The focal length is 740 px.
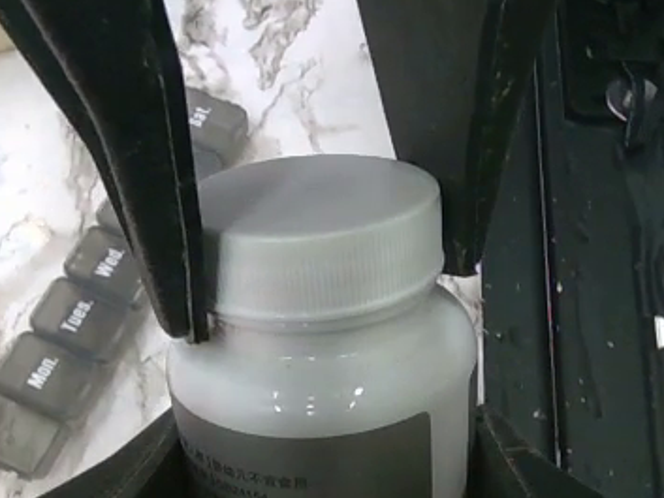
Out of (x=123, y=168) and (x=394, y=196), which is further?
(x=394, y=196)

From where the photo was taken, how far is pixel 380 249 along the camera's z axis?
9.5cm

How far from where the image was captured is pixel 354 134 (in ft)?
1.303

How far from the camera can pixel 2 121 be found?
403 mm

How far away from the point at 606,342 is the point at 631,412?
0.035 metres

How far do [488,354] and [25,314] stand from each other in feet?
0.726

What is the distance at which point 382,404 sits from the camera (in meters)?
0.098

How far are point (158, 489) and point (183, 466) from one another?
0.012 metres

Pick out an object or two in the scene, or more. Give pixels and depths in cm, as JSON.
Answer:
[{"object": "grey weekday pill organizer", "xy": [47, 363], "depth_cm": 32.1}, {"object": "white screw cap", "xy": [326, 235], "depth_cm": 9.3}]

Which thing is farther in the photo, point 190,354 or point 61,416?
point 61,416

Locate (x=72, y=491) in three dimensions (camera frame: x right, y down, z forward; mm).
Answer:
(-35, 33, 99)

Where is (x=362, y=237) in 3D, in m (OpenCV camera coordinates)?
(0.004, -0.001, 0.094)

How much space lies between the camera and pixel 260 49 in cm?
42.2

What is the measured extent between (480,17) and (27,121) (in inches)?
14.34

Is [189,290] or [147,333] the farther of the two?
[147,333]

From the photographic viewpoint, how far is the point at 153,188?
0.280ft

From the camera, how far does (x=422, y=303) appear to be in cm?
10.4

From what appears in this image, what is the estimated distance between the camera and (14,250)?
1.214ft
